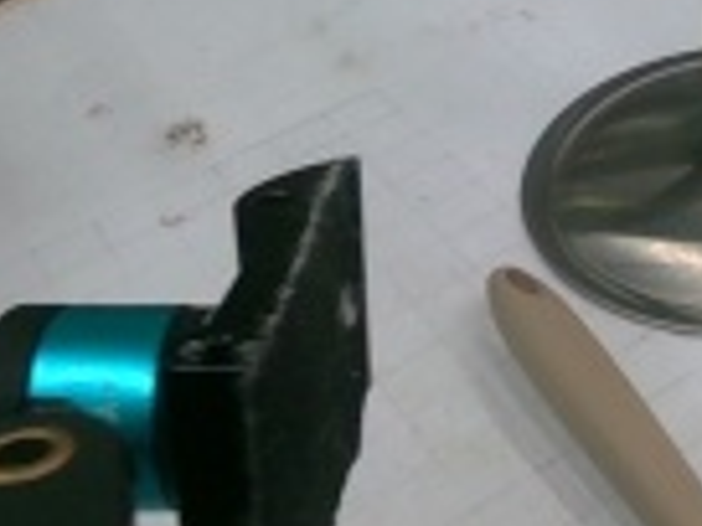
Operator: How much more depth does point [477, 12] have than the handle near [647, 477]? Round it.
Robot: 21 cm
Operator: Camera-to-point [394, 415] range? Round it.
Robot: 32 cm
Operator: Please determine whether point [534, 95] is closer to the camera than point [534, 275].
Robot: no
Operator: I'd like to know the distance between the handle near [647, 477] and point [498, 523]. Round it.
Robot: 4 cm
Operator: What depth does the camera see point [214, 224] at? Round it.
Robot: 41 cm
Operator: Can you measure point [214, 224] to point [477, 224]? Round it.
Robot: 10 cm
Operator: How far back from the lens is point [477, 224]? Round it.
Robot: 38 cm
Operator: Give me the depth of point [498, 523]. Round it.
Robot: 29 cm
